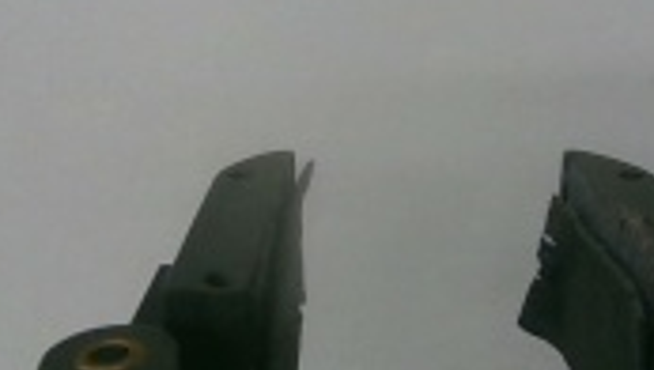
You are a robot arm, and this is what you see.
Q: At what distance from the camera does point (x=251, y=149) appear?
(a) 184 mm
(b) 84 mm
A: (a)
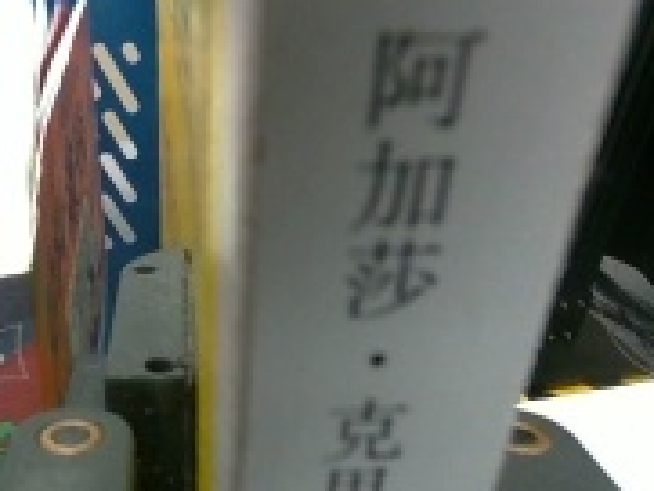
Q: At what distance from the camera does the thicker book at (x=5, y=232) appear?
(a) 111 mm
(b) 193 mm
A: (a)
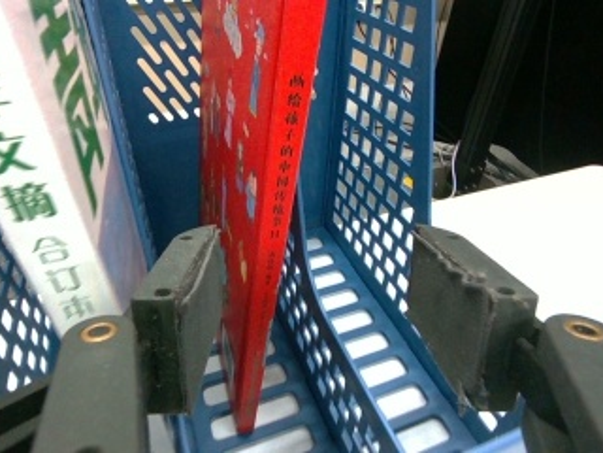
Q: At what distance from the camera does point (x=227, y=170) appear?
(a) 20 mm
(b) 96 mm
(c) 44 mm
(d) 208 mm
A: (d)
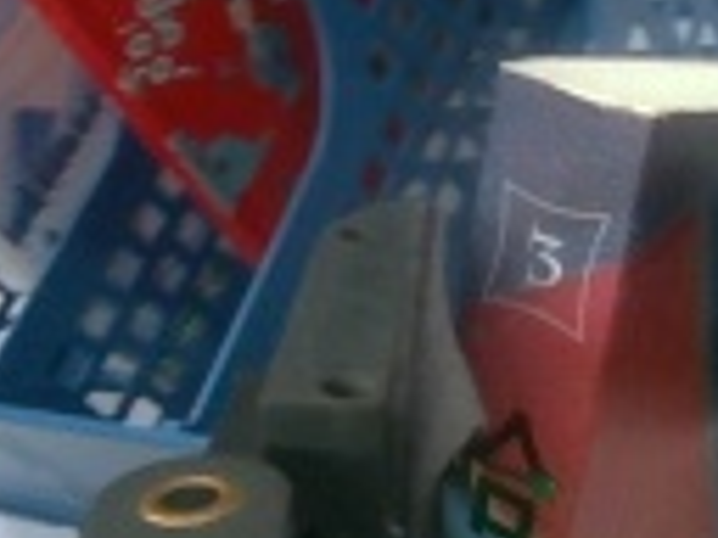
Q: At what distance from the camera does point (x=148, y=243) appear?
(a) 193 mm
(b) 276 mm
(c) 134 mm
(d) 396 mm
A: (d)
